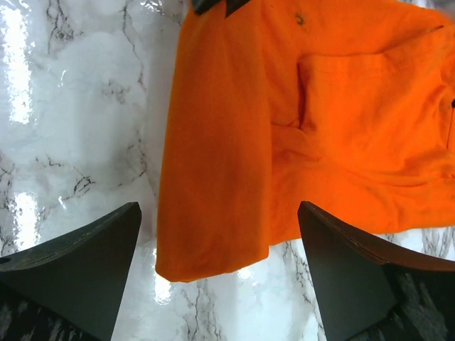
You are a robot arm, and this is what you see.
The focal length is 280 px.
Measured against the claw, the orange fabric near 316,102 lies right.
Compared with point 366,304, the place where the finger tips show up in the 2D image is higher.
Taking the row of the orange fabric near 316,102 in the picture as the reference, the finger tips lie below it.
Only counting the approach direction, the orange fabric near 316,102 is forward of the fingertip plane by 3.9 inches.
